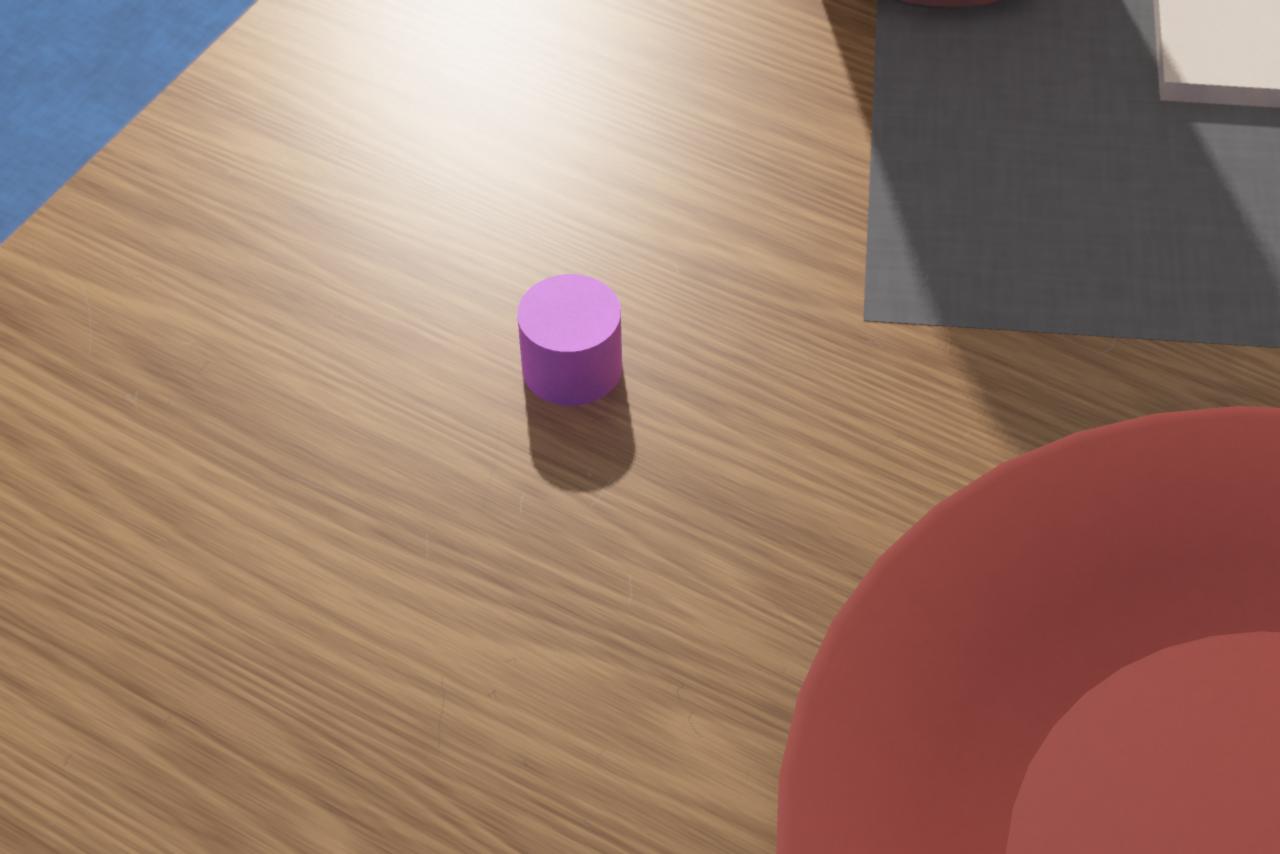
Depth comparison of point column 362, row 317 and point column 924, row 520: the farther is point column 362, row 317.
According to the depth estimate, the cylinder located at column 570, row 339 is 499 mm from the camera.
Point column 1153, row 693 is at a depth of 456 mm.
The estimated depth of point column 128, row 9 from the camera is 1669 mm.
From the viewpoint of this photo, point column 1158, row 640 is 464 mm away.
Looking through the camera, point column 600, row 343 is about 498 mm away.
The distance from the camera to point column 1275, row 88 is 568 mm.
